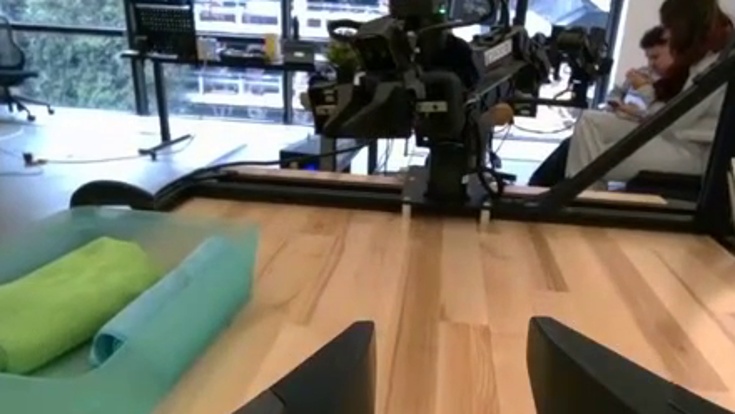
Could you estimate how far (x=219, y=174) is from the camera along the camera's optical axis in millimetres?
843

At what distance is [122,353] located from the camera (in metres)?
0.321

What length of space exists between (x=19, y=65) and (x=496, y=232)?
16.447 ft

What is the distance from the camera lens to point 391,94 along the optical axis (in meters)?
0.566

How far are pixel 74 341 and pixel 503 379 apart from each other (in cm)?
31.9

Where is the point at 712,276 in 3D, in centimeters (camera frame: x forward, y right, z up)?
(59.0, 39.6, -7.9)

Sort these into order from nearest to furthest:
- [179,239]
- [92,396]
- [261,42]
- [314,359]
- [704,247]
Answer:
[314,359] < [92,396] < [179,239] < [704,247] < [261,42]

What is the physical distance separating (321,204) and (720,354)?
20.81 inches

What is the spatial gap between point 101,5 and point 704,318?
485.1cm

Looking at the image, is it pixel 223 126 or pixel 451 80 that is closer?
pixel 451 80

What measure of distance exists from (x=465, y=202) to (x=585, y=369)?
2.253 feet

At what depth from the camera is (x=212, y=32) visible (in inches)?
160.75

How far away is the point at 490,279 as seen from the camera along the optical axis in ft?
1.823

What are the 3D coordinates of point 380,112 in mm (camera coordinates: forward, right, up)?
(562, 14, 95)

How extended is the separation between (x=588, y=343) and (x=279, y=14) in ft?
14.020

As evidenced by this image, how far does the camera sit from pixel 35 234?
0.480 metres

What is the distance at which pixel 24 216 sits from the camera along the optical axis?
3151mm

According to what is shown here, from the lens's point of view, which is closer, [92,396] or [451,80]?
[92,396]

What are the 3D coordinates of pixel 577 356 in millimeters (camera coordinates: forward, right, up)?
(81, 33, -23)

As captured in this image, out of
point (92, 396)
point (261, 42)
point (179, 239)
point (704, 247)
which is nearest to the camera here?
point (92, 396)

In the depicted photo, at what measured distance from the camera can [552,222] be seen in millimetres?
747

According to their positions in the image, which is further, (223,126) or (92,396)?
(223,126)

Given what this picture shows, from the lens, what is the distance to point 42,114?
4.938 m
